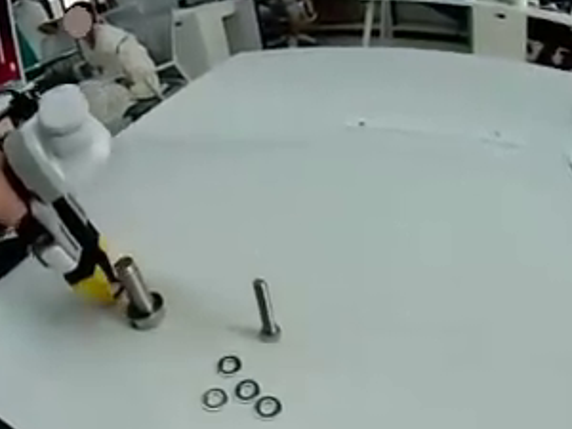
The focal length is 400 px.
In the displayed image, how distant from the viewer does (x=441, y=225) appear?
16.09 inches

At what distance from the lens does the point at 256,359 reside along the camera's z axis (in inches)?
11.78

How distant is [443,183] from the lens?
47.2cm

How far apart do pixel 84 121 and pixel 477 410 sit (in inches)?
13.59

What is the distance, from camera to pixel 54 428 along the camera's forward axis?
0.25 m

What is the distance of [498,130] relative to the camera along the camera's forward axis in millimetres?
591

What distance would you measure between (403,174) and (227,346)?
1.030 ft

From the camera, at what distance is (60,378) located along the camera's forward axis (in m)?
0.30

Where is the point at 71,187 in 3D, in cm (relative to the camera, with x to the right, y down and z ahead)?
(-16.0, -2.5, 27.4)

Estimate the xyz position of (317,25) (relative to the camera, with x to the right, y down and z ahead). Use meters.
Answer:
(0.511, -2.583, 5.090)

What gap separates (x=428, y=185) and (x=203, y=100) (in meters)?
0.57

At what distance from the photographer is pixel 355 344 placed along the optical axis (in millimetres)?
301

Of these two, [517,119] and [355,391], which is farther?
[517,119]

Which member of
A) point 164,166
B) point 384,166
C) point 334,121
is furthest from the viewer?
point 334,121

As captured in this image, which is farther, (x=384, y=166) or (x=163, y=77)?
(x=163, y=77)

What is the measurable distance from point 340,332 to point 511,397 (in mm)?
149

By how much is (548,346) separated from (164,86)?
261.1 cm

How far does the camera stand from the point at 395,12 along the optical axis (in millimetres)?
4831

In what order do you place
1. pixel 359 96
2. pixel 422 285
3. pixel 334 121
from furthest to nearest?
pixel 359 96 → pixel 334 121 → pixel 422 285

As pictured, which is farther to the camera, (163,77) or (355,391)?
(163,77)

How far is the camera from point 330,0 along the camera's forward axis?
505.1cm

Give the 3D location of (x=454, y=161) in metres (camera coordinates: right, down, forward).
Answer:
(0.232, -0.078, 0.517)

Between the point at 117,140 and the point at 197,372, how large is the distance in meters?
0.61
